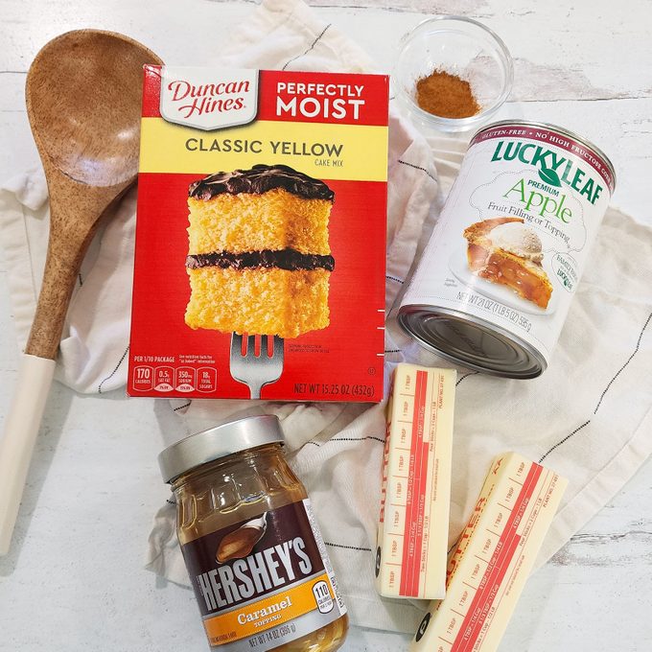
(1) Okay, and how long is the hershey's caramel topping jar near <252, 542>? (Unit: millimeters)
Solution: The real-world length of the hershey's caramel topping jar near <252, 542> comes to approximately 121 millimeters.
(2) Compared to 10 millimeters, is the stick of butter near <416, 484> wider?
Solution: yes
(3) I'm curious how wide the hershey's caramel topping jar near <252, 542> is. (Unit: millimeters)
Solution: To fit around the hershey's caramel topping jar near <252, 542>, the fingers should spread 69 millimeters.
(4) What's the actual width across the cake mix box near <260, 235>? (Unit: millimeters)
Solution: The physical width of the cake mix box near <260, 235> comes out to 135 millimeters.
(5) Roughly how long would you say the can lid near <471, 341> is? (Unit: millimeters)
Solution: The overall length of the can lid near <471, 341> works out to 88 millimeters.
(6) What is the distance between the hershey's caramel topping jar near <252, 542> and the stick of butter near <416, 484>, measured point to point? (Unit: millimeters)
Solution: The Euclidean distance from the hershey's caramel topping jar near <252, 542> to the stick of butter near <416, 484> measures 98 millimeters.
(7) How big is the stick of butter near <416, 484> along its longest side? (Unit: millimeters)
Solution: The physical length of the stick of butter near <416, 484> comes to roughly 124 millimeters.
